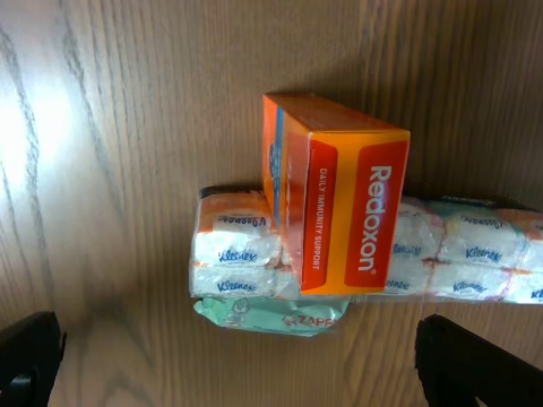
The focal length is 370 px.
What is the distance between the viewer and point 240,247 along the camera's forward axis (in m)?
0.23

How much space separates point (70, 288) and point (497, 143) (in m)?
0.37

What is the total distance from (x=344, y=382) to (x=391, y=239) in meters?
0.28

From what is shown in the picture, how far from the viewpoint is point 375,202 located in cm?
14.6

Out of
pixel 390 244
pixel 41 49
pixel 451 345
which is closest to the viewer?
pixel 451 345

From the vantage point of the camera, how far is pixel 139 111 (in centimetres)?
25.5

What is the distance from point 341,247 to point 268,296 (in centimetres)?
11.2

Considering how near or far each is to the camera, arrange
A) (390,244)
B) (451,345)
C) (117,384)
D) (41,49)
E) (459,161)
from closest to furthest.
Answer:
(451,345) → (390,244) → (41,49) → (459,161) → (117,384)

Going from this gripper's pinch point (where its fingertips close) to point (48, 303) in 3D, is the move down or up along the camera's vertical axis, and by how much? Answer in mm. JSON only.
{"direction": "down", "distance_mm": 53}

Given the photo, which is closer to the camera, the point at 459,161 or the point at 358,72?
the point at 358,72

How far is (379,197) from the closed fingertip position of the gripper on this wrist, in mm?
81

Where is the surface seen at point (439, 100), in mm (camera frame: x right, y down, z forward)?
(124, -77, 285)

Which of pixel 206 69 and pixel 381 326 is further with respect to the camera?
pixel 381 326

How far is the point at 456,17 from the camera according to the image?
265 millimetres

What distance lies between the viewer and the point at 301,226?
15.1 centimetres

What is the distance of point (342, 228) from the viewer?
14.9 centimetres

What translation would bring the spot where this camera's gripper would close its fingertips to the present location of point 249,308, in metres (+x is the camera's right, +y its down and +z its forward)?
(-0.007, 0.044, 0.180)

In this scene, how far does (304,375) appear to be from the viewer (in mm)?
369

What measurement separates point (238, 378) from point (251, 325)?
4.19 inches

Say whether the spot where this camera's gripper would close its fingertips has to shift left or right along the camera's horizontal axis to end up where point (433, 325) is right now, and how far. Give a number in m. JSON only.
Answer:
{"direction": "right", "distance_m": 0.048}

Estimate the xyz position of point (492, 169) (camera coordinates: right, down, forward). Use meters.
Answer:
(0.178, -0.028, 0.313)

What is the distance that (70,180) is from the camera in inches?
10.42

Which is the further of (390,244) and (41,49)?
(41,49)

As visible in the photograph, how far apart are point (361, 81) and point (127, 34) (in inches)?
6.53

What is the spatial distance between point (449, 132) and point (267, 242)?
0.569 ft

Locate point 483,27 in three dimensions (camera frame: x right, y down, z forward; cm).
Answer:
(14.8, -12.4, 27.0)

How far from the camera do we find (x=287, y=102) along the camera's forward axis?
0.717ft
